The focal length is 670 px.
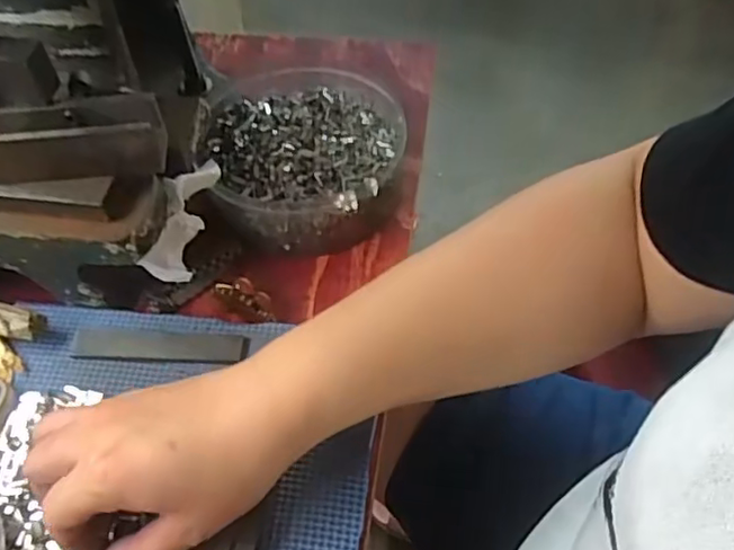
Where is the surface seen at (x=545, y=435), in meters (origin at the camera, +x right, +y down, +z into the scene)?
(0.128, 0.117, 0.478)

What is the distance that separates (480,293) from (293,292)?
154mm

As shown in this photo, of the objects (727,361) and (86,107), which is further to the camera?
(86,107)

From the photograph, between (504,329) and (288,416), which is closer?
(288,416)

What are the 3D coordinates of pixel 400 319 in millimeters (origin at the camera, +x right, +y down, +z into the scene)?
(15, 22, 307)

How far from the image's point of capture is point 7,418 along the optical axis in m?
0.36

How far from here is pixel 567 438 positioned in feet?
1.55

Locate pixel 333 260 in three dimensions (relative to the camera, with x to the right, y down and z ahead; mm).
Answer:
(-22, -7, 443)

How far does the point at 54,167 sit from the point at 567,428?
37.1cm

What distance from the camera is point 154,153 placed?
36.5 cm

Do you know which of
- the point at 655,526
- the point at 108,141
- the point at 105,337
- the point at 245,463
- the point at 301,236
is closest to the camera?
the point at 655,526

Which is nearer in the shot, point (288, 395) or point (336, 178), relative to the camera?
point (288, 395)

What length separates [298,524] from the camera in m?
0.32

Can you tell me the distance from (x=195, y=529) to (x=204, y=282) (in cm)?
18.5

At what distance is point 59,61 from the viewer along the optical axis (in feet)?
1.45

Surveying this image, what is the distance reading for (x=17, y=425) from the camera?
356 mm

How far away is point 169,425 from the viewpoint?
27.2 cm

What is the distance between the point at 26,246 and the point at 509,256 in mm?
258

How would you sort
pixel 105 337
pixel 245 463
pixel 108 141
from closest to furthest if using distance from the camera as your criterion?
pixel 245 463 → pixel 108 141 → pixel 105 337

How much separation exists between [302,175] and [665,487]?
29.3 centimetres

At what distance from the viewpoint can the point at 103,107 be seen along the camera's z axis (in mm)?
362

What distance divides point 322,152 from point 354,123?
3.9 centimetres

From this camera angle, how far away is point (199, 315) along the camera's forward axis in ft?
1.34
